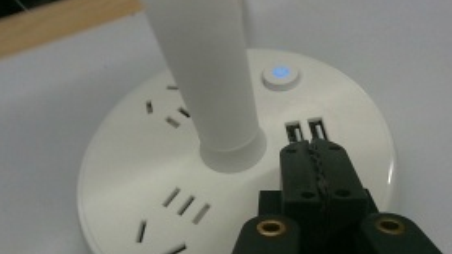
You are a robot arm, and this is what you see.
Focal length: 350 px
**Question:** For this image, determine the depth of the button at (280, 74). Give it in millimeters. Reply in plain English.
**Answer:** From where the picture was taken, the button at (280, 74) is about 148 mm away.

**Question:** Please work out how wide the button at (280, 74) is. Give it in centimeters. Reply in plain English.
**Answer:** To fit around the button at (280, 74), the fingers should spread 1.5 cm.

